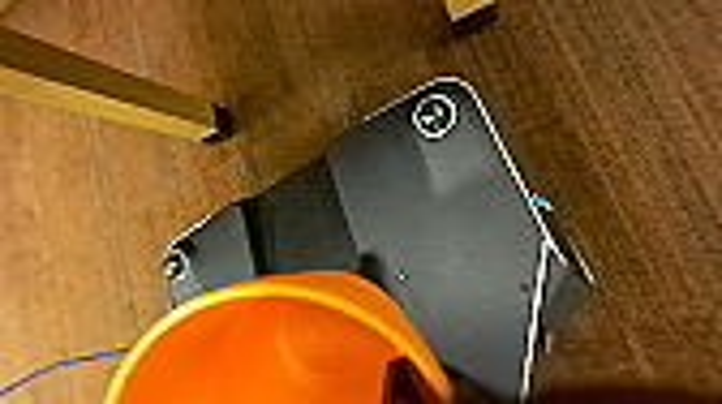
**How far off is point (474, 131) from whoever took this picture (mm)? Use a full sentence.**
From where the picture was taken, point (474, 131) is about 466 mm away.

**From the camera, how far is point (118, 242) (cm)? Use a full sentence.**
The z-distance from the camera to point (118, 242) is 126.9 cm.

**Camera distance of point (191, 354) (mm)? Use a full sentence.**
Along the camera's viewing axis, point (191, 354) is 146 mm out.

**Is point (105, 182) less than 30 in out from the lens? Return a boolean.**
False

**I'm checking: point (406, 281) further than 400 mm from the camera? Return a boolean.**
True

